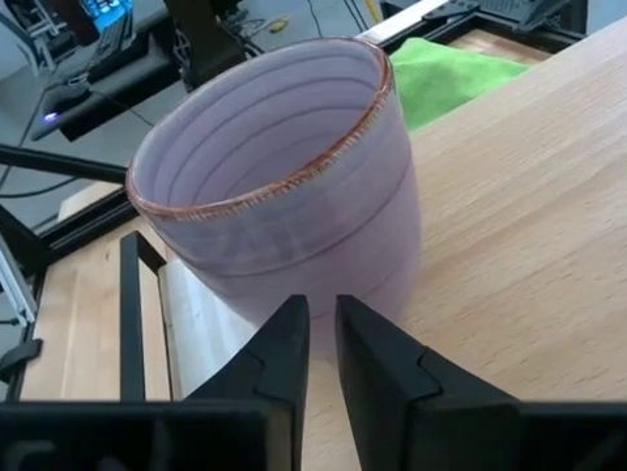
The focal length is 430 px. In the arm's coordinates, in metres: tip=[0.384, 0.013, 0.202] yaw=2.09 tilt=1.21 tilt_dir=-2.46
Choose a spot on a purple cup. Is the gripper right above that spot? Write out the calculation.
Purple cup: pixel (273, 191)
Spot straight below the gripper: (393, 423)
Error right in the image ≈ -0.004 m
Error up in the image ≈ 0.019 m
Image right, in the arm's axes = (cos(yaw), sin(yaw)) = (cos(2.09), sin(2.09)) = (-0.496, 0.868)
Image up, in the arm's axes = (-sin(yaw), cos(yaw)) = (-0.868, -0.496)
Move = error right × image right + error up × image up = -0.004 × (-0.496, 0.868) + 0.019 × (-0.868, -0.496) = (-0.015, -0.013) m
Goal = tip + move = (0.384, 0.013) + (-0.015, -0.013) = (0.369, 0.000) m
Length of the move = √((-0.015)² + (-0.013)²) = 0.01985 m
Lined up (within 0.02 m)? 0.01985 < 0.02, so yes
